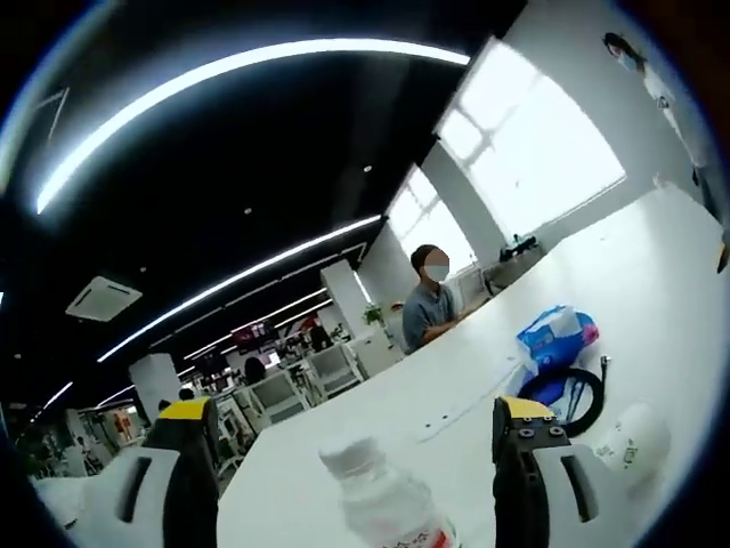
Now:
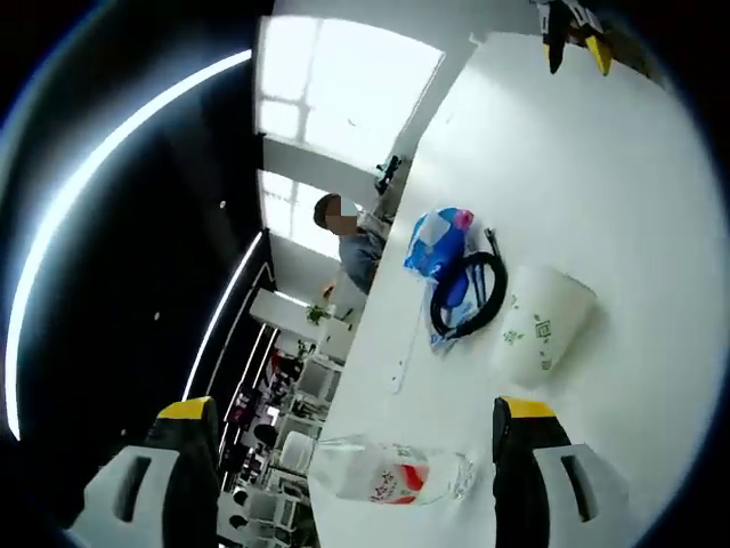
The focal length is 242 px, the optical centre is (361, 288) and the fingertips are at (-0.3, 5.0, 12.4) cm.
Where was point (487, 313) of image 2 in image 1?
[573, 429]
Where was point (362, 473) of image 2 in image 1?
[398, 525]
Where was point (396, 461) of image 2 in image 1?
[440, 526]
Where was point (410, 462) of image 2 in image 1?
[446, 532]
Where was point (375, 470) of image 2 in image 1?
[417, 528]
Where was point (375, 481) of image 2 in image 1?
[405, 536]
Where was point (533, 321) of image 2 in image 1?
[626, 444]
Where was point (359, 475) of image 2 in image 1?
[392, 527]
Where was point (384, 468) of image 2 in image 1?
[427, 529]
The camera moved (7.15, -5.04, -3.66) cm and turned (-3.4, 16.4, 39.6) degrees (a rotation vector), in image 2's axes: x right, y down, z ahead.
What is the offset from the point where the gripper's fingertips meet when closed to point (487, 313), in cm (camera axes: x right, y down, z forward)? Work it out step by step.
In image 1: (573, 429)
Lens distortion: too large to triangulate
Depth: about 26.4 cm
Right of the camera: about 15.2 cm
Down from the camera: about 3.0 cm
From the fingertips = (right, down, depth) - fingertips = (15.2, 3.0, 26.4) - (-0.3, 5.0, 12.4) = (15.5, -2.0, 14.0) cm
Between the fingers? no
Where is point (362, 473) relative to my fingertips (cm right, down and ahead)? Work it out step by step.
In image 1: (398, 525)
Lens distortion: too large to triangulate
Depth: about 14.0 cm
Right of the camera: about 0.0 cm
Down from the camera: about 13.6 cm
From the fingertips = (right, down, depth) - fingertips = (0.0, 13.6, 14.0) - (-0.3, 5.0, 12.4) = (0.3, 8.6, 1.6) cm
Between the fingers? no
